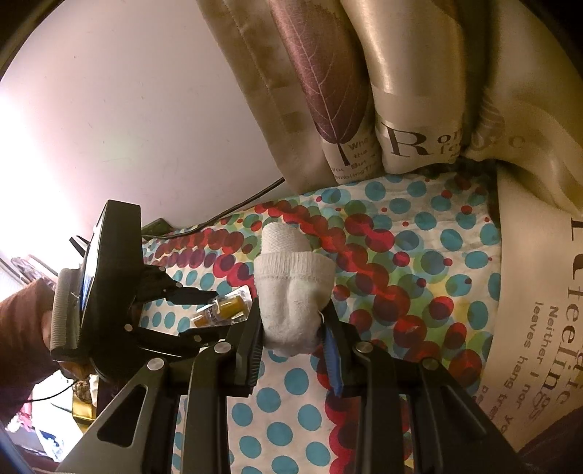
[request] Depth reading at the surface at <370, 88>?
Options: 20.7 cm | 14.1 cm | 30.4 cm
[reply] 14.1 cm
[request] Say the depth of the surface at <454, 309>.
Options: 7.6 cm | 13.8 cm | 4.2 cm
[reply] 13.8 cm
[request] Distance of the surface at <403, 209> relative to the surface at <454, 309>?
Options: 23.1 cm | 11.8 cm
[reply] 11.8 cm
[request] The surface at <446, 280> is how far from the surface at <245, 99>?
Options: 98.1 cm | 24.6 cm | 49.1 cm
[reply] 24.6 cm
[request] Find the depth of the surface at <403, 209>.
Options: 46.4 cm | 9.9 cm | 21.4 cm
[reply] 21.4 cm
